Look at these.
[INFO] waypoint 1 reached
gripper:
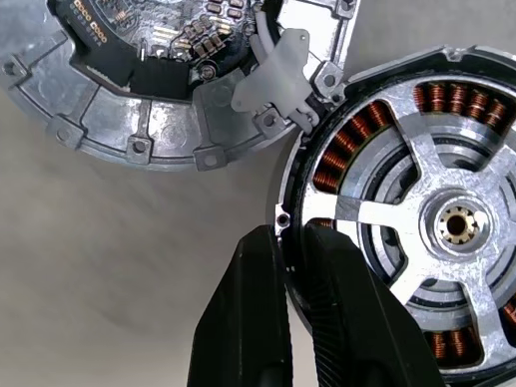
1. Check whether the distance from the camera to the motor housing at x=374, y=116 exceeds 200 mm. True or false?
False
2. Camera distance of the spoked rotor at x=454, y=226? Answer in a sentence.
From the lens, the spoked rotor at x=454, y=226 is about 96 mm away.
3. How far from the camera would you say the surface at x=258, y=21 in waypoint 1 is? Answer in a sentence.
The distance from the camera to the surface at x=258, y=21 in waypoint 1 is 91 mm.
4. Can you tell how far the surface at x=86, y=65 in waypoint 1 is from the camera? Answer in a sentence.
Along the camera's viewing axis, the surface at x=86, y=65 in waypoint 1 is 91 mm out.
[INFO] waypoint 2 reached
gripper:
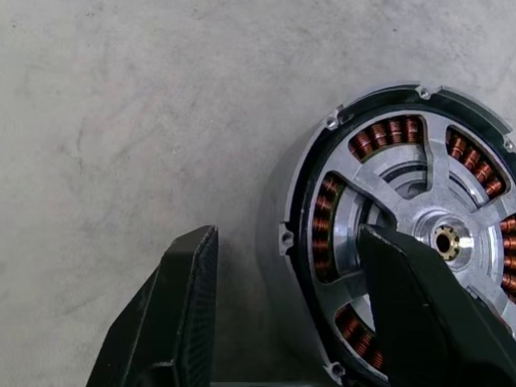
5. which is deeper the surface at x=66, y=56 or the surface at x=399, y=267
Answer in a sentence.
Out of the surface at x=66, y=56 and the surface at x=399, y=267, the one further from the camera is the surface at x=66, y=56.
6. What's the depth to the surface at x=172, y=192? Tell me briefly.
The depth at the surface at x=172, y=192 is 117 mm.
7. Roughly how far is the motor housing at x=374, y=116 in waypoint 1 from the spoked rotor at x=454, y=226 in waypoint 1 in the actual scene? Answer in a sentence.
The distance of the motor housing at x=374, y=116 in waypoint 1 from the spoked rotor at x=454, y=226 in waypoint 1 is about 33 mm.
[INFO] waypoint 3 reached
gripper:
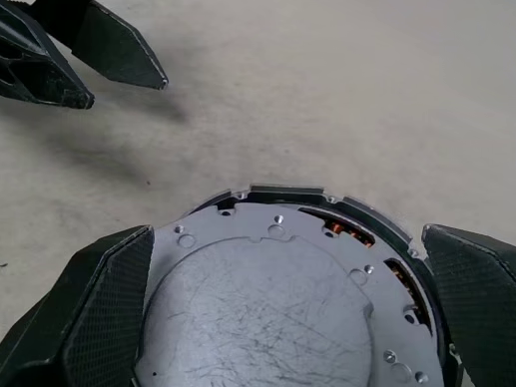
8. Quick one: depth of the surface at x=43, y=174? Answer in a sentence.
The distance from the camera to the surface at x=43, y=174 comes out to 163 mm.
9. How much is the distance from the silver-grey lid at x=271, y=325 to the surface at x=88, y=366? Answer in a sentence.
Measured point to point, the silver-grey lid at x=271, y=325 and the surface at x=88, y=366 are 41 mm apart.
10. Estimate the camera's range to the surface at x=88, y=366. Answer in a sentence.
The estimated depth of the surface at x=88, y=366 from the camera is 61 mm.
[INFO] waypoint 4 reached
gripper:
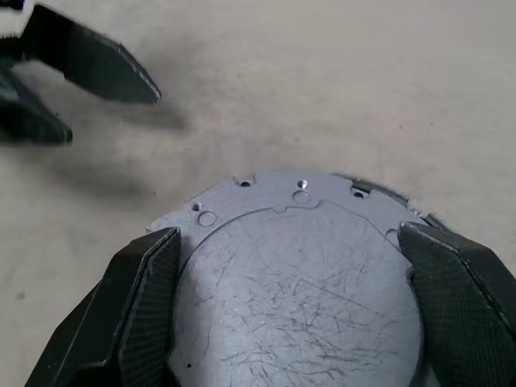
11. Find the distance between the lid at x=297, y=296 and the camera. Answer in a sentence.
The lid at x=297, y=296 lies at roughly 92 mm from the camera.
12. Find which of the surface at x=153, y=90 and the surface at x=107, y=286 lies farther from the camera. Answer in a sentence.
Between the surface at x=153, y=90 and the surface at x=107, y=286, the more distant from the lens is the surface at x=153, y=90.
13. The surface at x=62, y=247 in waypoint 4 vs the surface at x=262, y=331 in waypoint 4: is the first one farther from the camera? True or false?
True
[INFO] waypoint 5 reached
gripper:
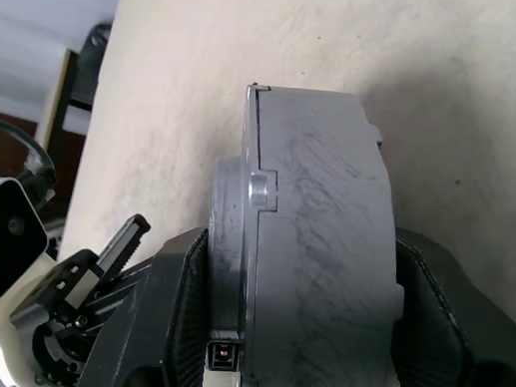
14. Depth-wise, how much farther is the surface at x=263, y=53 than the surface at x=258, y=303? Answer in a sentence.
The surface at x=263, y=53 is farther from the camera than the surface at x=258, y=303 by 138 mm.
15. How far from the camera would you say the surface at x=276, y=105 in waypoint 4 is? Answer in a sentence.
The range from the camera to the surface at x=276, y=105 in waypoint 4 is 214 mm.
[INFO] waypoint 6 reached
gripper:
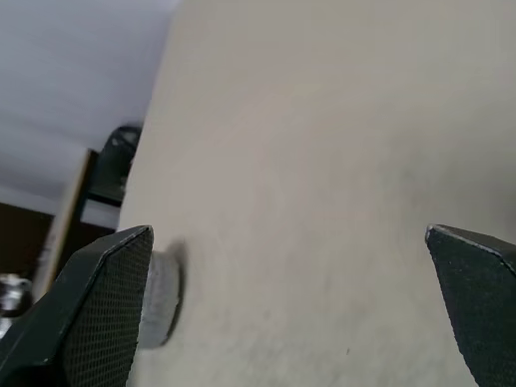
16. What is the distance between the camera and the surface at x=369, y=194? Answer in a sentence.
The camera is separated from the surface at x=369, y=194 by 186 mm.
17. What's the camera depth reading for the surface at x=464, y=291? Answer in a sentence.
The camera is separated from the surface at x=464, y=291 by 85 mm.
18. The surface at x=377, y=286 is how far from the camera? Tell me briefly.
The surface at x=377, y=286 is at a depth of 169 mm.
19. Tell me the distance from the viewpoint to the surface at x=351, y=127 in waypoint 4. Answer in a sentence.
The surface at x=351, y=127 in waypoint 4 appears at a camera distance of 203 mm.
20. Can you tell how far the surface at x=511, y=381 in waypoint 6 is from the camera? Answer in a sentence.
The surface at x=511, y=381 in waypoint 6 has a depth from the camera of 71 mm.
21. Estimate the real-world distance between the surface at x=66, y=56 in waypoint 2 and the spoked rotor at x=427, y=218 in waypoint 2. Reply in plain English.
Straight-line distance, the surface at x=66, y=56 in waypoint 2 to the spoked rotor at x=427, y=218 in waypoint 2: 114 mm.
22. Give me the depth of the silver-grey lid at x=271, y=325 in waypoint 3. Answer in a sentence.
In camera coordinates, the silver-grey lid at x=271, y=325 in waypoint 3 has a depth of 89 mm.
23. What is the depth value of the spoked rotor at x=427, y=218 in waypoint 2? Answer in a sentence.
The z-distance from the camera to the spoked rotor at x=427, y=218 in waypoint 2 is 108 mm.
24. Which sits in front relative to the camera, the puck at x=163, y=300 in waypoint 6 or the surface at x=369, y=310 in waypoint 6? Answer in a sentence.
In the comparison between the puck at x=163, y=300 in waypoint 6 and the surface at x=369, y=310 in waypoint 6, the closer to the camera is the surface at x=369, y=310 in waypoint 6.
